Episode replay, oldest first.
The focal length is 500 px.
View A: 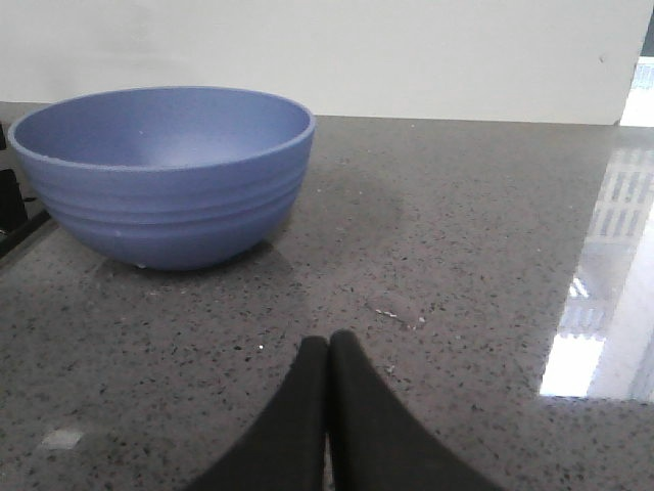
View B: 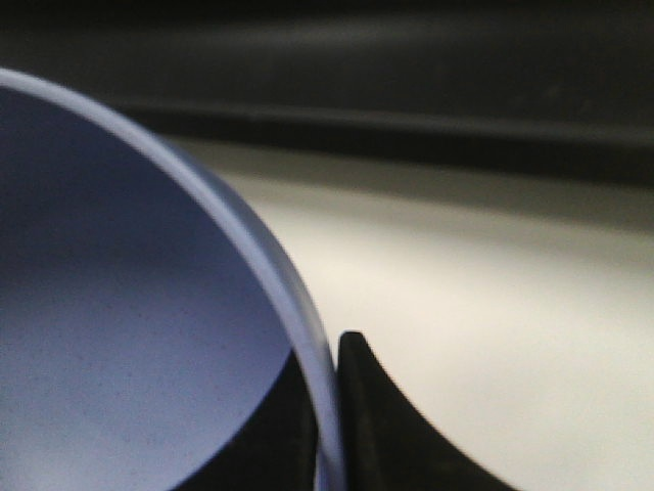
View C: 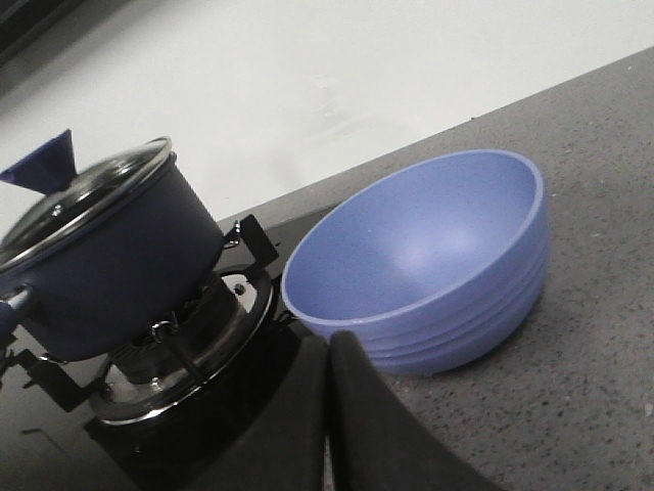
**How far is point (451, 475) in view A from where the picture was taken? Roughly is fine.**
6 centimeters.

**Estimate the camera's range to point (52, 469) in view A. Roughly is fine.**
16 centimeters.

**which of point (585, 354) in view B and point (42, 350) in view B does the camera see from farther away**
Point (585, 354) in view B.

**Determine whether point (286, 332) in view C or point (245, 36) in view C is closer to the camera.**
Point (286, 332) in view C.

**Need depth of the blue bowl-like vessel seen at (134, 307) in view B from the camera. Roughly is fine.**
15 centimeters.

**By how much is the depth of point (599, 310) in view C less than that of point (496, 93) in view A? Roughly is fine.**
30 centimeters.

